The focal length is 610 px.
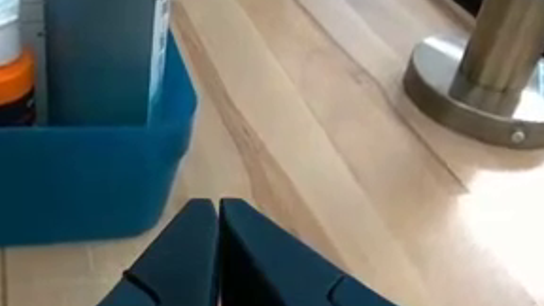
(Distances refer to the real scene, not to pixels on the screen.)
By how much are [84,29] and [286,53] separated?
8.29 inches

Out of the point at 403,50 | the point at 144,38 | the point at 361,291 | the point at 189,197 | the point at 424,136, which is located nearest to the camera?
the point at 361,291

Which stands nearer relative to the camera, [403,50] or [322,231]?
[322,231]

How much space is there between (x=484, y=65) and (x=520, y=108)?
0.03 m

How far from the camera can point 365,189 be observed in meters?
0.32

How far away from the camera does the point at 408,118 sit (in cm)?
38.1

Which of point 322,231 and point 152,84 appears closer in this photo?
point 152,84

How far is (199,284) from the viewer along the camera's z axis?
73 mm

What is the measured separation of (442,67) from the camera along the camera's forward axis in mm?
400

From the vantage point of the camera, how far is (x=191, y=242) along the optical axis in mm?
86

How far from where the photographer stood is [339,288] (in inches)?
2.93

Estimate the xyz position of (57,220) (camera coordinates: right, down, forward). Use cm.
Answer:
(-8.7, 2.7, 24.1)

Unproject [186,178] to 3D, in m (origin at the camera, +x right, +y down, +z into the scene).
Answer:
(-0.043, 0.012, 0.301)

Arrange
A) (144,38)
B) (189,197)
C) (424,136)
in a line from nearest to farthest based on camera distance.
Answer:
1. (144,38)
2. (189,197)
3. (424,136)

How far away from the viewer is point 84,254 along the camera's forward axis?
25.3 centimetres

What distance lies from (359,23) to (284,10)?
56 mm

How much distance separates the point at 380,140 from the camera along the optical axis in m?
0.36

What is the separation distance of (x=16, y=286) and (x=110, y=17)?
11.2cm

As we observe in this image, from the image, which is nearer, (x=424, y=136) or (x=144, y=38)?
(x=144, y=38)

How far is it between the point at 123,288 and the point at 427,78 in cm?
34.0

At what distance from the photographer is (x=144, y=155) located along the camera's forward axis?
227 mm

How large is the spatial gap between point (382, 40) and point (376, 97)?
7.8cm

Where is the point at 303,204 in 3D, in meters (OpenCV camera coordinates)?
(0.014, 0.025, 0.303)
